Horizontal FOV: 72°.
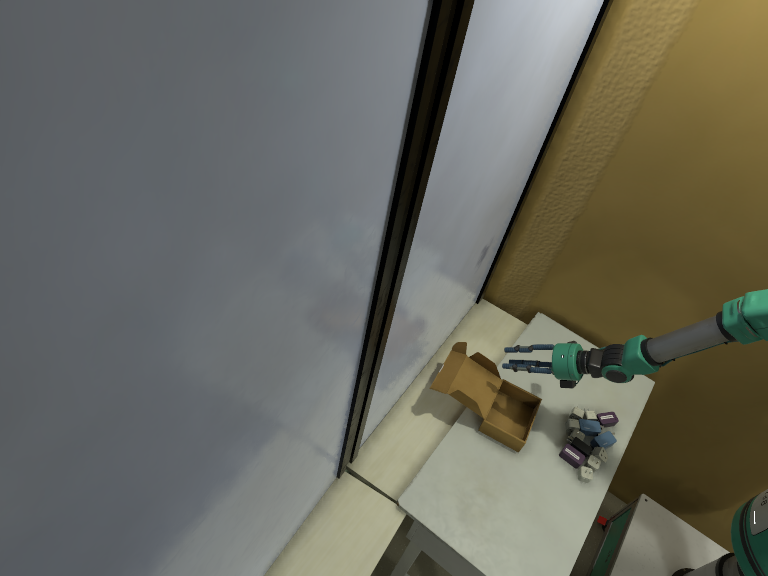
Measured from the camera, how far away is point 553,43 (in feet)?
3.351

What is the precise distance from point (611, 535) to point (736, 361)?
850 mm

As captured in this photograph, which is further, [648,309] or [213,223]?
[648,309]

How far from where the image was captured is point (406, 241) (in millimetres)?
857

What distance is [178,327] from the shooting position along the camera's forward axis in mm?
445

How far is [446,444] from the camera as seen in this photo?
1.531 m

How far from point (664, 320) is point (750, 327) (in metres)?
0.631

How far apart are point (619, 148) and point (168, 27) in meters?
1.410

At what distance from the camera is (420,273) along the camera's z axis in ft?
3.533

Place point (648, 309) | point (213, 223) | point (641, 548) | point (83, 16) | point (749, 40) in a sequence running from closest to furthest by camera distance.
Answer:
point (83, 16) → point (213, 223) → point (749, 40) → point (648, 309) → point (641, 548)

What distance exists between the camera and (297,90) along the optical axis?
424 mm

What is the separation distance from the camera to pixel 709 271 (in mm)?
1524

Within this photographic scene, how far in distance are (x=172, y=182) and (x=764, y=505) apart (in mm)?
1637

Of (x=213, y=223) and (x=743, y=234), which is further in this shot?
(x=743, y=234)

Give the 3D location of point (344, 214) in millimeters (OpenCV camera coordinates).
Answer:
(-46, -86, 622)

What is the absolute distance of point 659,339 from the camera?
125.9cm

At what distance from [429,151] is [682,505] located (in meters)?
2.038

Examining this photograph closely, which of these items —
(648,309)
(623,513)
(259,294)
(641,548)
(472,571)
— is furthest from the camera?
(623,513)

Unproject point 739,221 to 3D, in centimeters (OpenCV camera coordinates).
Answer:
(94.0, -17.6, 140.4)

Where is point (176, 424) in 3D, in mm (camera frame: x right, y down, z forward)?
(-205, 135, 526)

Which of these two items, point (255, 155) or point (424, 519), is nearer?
point (255, 155)

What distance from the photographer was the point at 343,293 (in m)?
0.756

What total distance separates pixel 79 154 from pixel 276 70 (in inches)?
6.32
